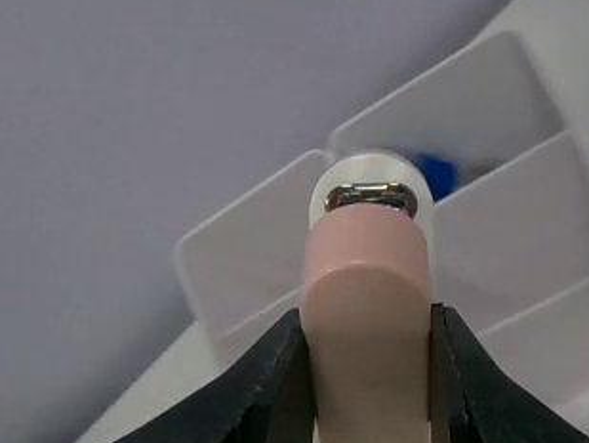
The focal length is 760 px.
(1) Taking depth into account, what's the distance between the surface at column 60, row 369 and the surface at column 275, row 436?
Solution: 20.0in
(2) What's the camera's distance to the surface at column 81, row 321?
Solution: 21.8in
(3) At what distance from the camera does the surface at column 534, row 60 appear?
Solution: 11.2in
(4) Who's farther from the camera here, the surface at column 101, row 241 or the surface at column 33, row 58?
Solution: the surface at column 101, row 241
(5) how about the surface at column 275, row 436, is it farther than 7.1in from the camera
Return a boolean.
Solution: false
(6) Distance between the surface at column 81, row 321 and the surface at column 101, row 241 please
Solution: 2.7in
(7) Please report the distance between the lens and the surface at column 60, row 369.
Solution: 22.4in
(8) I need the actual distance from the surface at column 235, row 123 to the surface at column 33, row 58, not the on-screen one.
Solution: 5.0in
